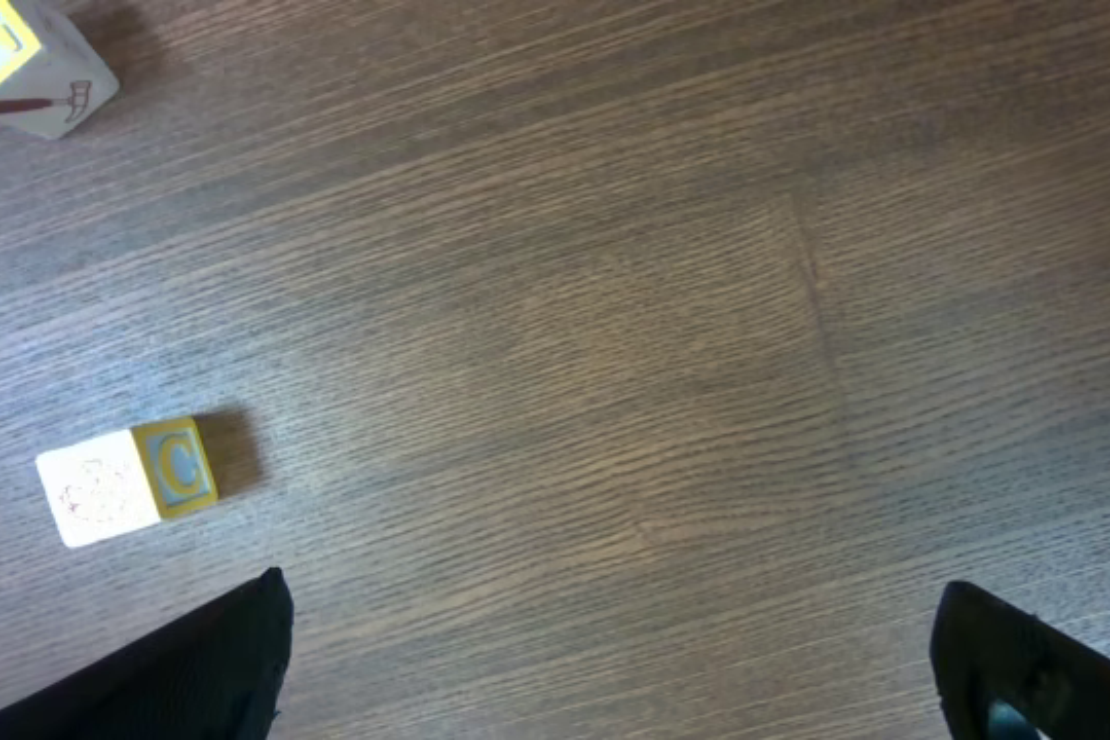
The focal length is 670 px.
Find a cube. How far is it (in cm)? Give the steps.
Location: (128, 479)
Edges: (113, 432), (141, 527)
Span in the image = √((141 - 113)² + (527 - 432)²) = 99 px
Physical span ≈ 2.9 cm
Distance = focal length × physical span / span in the image = 670 × 2.9 / 99 = 19.6 cm
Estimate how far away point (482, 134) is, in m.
0.220
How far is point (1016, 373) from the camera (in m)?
0.220
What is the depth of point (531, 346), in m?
0.221
